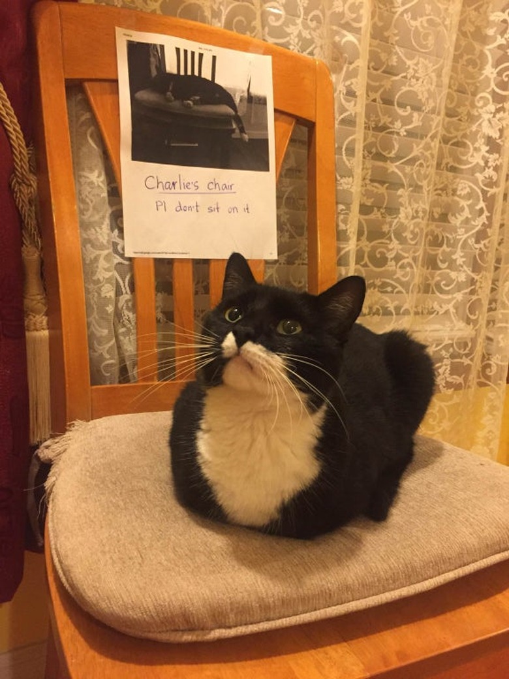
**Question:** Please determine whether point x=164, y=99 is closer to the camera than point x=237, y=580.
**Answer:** no

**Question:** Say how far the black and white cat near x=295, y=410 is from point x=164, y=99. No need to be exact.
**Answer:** about 47 centimetres

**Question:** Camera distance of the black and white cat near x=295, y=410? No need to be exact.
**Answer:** about 67 centimetres

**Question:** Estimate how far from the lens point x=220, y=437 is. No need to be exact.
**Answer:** about 70 centimetres

